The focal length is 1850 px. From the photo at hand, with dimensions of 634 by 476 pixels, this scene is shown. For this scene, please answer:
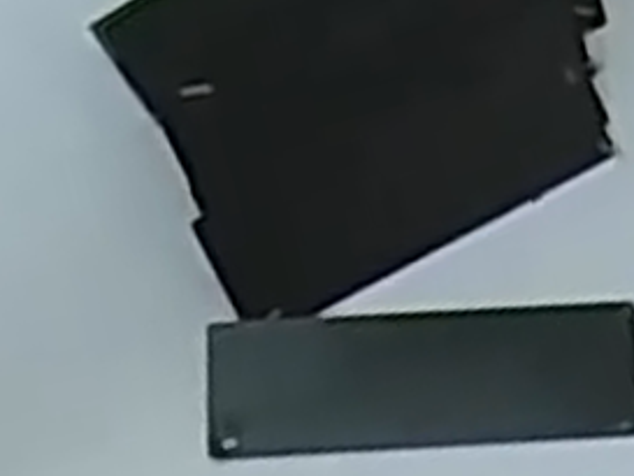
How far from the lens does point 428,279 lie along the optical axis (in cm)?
40.8

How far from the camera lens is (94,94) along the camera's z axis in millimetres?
434

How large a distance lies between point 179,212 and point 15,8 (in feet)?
0.235

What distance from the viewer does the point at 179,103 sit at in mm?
413

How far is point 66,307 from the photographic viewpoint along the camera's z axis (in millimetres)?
413

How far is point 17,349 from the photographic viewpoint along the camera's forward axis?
1.347 ft

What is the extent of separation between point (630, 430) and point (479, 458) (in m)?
0.032

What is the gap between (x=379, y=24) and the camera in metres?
0.417

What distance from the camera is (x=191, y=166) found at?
41.1 cm

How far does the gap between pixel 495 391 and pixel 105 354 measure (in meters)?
0.085

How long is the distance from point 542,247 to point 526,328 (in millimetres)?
19

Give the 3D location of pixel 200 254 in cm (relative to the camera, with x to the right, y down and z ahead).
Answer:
(-2.6, 0.4, 41.2)

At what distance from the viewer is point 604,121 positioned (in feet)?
1.378

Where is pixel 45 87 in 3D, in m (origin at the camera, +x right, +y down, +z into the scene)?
(-0.063, -0.035, 0.437)

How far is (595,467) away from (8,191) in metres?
0.147

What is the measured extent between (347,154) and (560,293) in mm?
56

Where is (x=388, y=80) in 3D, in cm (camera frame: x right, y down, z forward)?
(1.6, -3.5, 41.4)

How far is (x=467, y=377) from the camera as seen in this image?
15.65 inches
